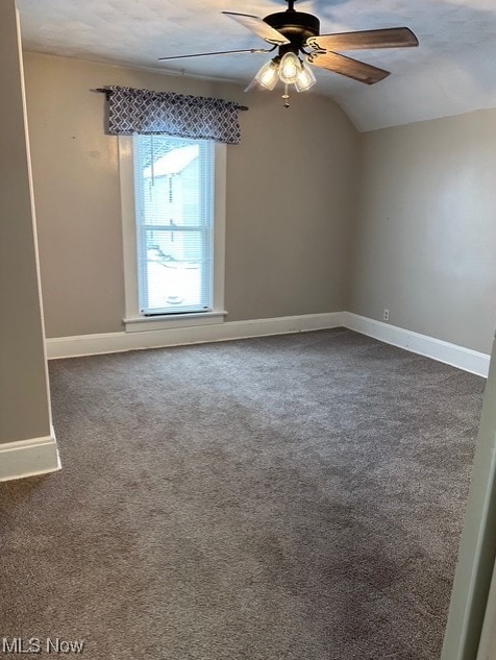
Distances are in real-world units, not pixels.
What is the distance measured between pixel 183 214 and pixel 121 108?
1000 millimetres

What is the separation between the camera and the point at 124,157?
12.9 feet

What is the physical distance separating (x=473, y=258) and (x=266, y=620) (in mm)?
3396

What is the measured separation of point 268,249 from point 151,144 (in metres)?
1.50

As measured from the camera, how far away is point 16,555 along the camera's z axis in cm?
174

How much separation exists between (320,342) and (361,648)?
135 inches

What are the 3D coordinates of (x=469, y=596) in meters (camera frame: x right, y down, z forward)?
(0.29, 0.35, 0.60)

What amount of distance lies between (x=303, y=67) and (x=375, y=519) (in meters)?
2.31

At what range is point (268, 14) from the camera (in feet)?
9.28

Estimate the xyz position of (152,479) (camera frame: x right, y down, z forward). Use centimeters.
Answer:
(-47, 73, 227)

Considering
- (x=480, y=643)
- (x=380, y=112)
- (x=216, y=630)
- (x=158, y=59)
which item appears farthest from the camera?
(x=380, y=112)

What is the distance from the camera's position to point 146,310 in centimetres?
433

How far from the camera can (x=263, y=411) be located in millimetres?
3063

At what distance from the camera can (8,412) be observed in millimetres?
2172

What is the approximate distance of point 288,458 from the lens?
2489 mm

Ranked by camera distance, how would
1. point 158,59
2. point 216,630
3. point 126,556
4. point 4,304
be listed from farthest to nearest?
point 158,59
point 4,304
point 126,556
point 216,630

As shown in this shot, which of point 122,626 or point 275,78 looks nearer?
point 122,626

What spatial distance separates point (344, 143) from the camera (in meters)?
4.91

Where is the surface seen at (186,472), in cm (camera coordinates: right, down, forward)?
(-31, 72, 232)

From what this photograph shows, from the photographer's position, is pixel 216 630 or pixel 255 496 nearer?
pixel 216 630

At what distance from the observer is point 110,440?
8.62ft

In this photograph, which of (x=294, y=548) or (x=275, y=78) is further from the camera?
(x=275, y=78)

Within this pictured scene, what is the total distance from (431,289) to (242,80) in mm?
2598
